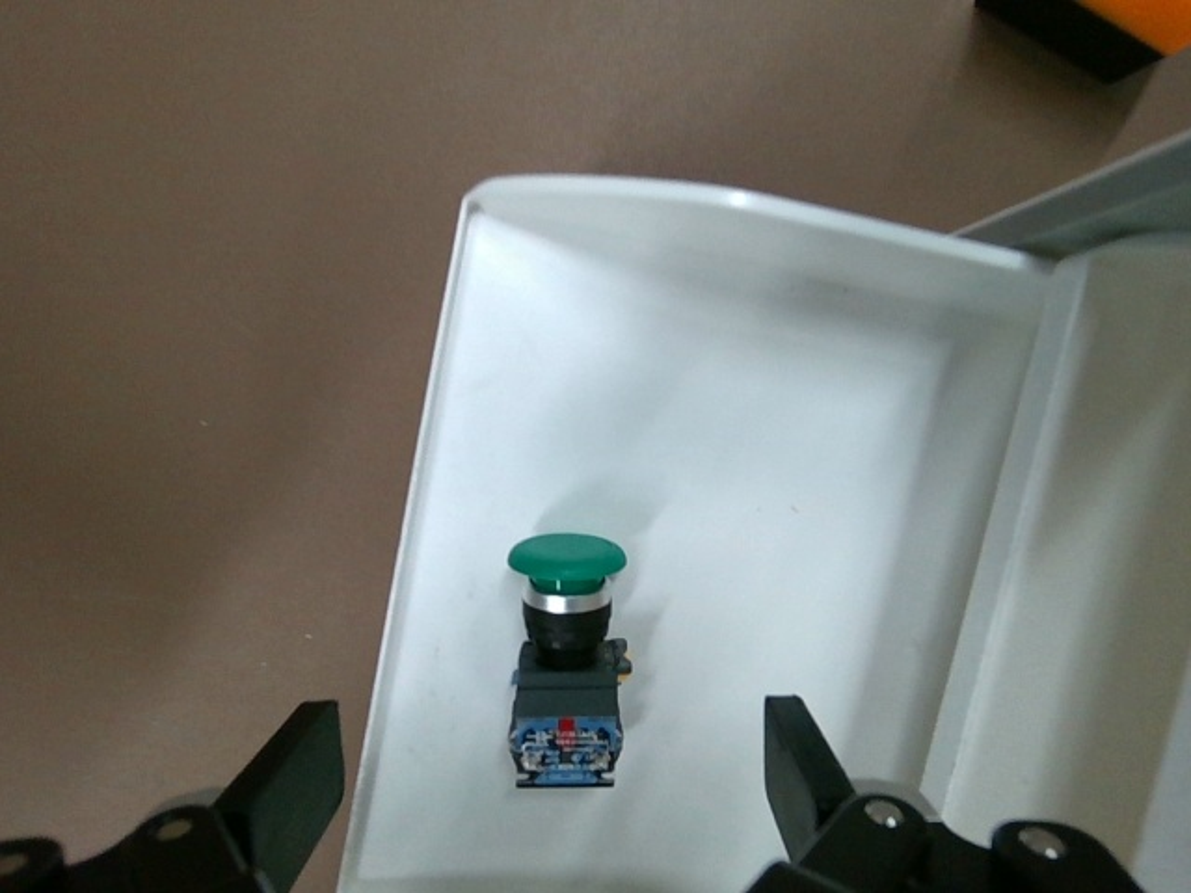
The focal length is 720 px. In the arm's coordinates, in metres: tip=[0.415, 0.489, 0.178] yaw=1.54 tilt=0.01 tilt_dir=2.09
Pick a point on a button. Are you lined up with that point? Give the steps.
Button: pixel (564, 644)
Spot straight below the gripper: (561, 619)
Gap right in the image: about 0.001 m
Gap up in the image: about -0.009 m
Image right, in the arm's axes = (cos(yaw), sin(yaw)) = (cos(1.54), sin(1.54)) = (0.031, 1.000)
Image up, in the arm's axes = (-sin(yaw), cos(yaw)) = (-1.000, 0.031)
Move = gap right * image right + gap up * image up = 0.001 * (0.031, 1.000) + (-0.009) * (-1.000, 0.031) = (0.009, 0.001) m
Target = tip + move = (0.415, 0.489) + (0.009, 0.001) = (0.424, 0.490) m
Distance to move = sqrt(0.009^2 + 0.001^2) = 0.009 m
Lined up (within 0.02 m)? 0.009 < 0.02, so yes
